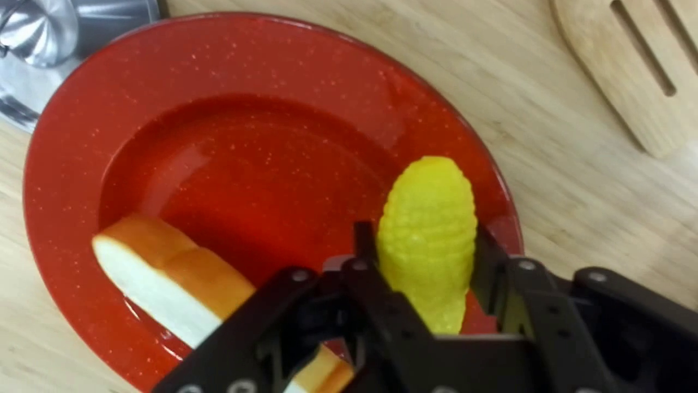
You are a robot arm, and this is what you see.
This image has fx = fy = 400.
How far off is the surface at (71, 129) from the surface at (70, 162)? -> 19 millimeters
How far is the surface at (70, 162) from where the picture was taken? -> 199 millimeters
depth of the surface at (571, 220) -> 194 millimeters
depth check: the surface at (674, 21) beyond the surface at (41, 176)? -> no
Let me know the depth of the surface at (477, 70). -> 171 millimeters
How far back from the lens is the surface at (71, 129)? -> 190 millimeters
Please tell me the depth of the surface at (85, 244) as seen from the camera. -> 222 millimeters
